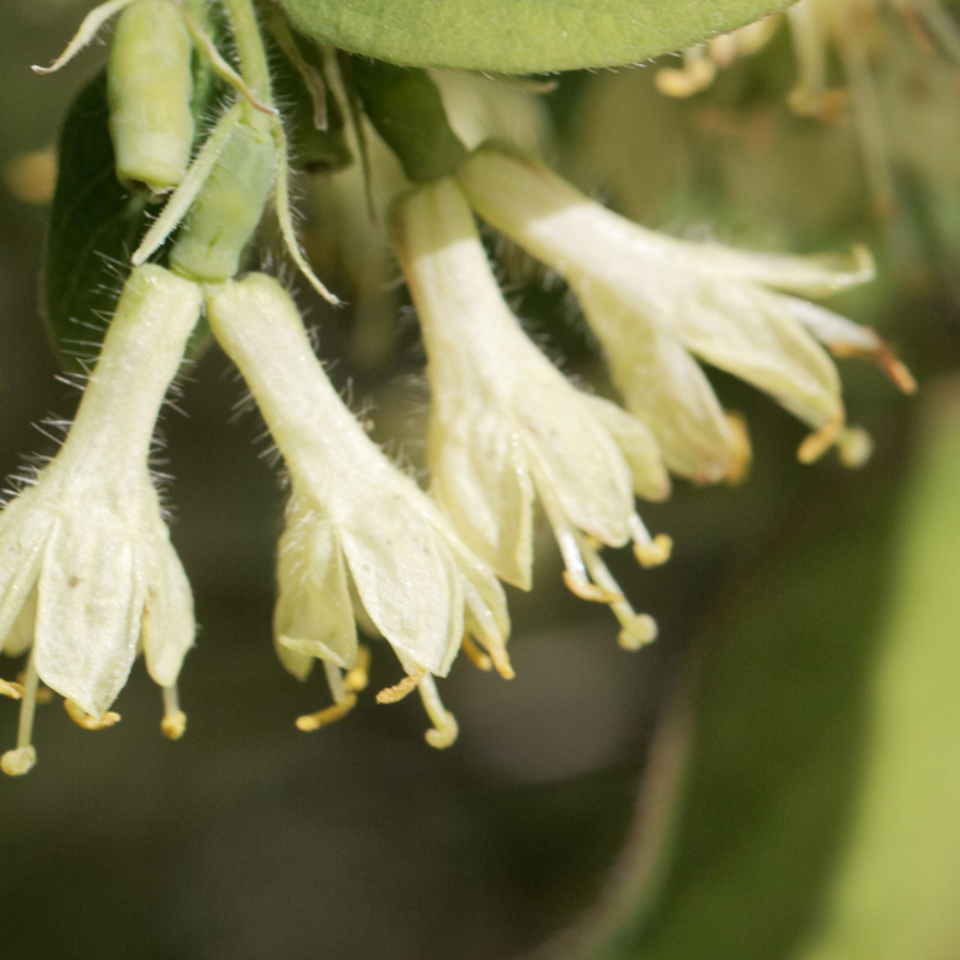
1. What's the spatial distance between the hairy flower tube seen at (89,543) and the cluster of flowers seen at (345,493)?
Approx. 0.8 cm.
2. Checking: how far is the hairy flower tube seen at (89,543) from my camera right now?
Approx. 7.7 cm.
